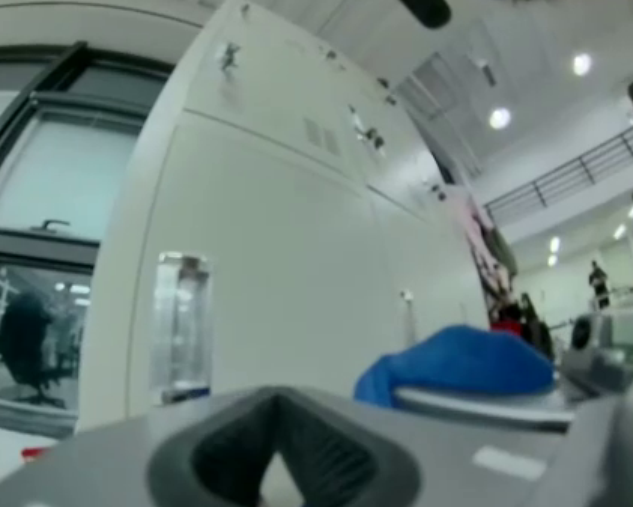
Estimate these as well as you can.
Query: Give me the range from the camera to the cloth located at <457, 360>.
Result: 10.0 centimeters
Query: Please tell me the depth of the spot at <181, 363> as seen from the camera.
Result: 12.3 centimeters
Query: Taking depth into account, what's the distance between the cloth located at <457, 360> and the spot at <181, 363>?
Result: 16.4 centimeters
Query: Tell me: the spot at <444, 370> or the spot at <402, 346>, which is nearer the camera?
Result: the spot at <444, 370>
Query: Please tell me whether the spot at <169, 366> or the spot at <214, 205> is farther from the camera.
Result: the spot at <214, 205>
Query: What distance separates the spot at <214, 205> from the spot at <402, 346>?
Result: 28.5 centimeters
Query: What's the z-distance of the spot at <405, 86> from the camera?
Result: 367.8 centimeters
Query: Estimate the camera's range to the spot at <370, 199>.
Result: 37.3 centimeters
